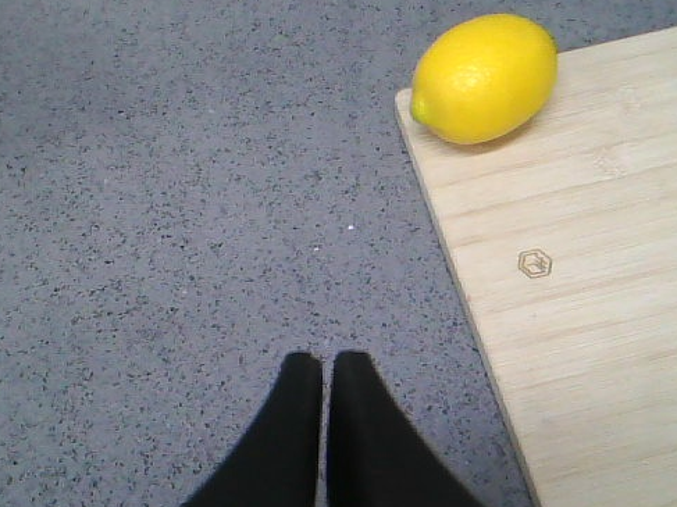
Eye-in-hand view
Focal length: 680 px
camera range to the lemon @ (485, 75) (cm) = 36
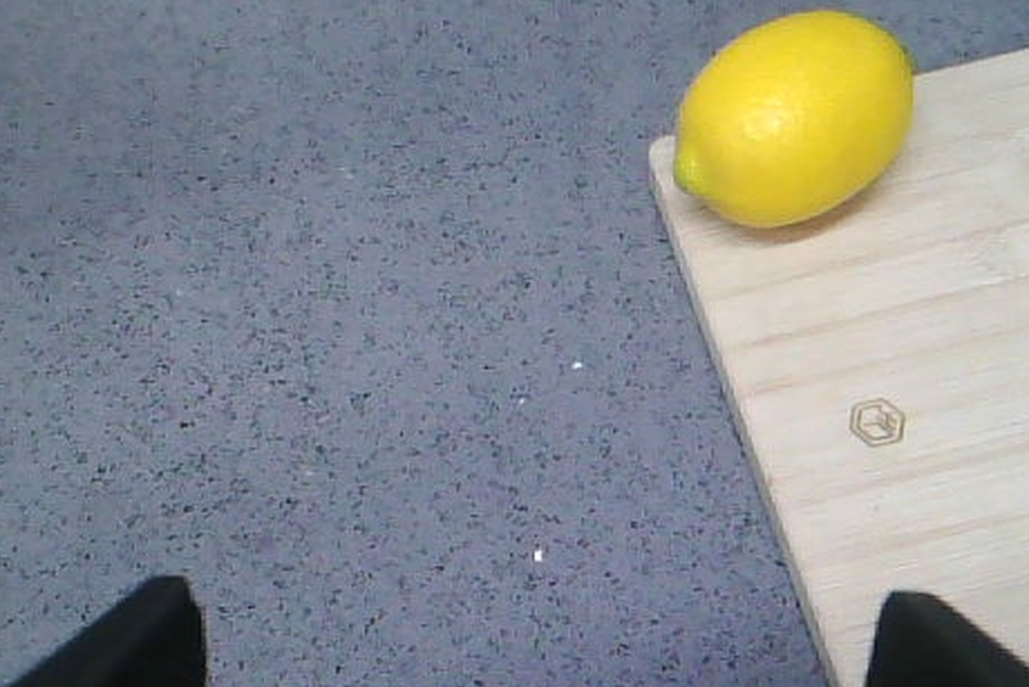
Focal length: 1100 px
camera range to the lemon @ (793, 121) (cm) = 35
